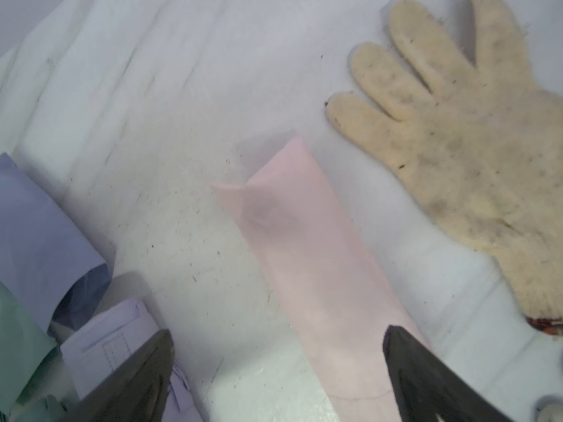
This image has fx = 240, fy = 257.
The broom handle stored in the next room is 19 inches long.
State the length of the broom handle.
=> 19 inches
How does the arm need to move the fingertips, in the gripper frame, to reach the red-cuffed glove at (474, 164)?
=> 12.3 cm to the right; 4.4 cm up; 8.3 cm forward
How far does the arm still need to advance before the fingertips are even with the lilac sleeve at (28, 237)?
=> approximately 11.5 cm
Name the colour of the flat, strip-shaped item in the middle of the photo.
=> pale pink
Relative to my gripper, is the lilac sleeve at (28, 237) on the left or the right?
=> left
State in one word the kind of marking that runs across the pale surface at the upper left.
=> streaks
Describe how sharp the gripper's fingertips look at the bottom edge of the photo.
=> blurry, out of focus
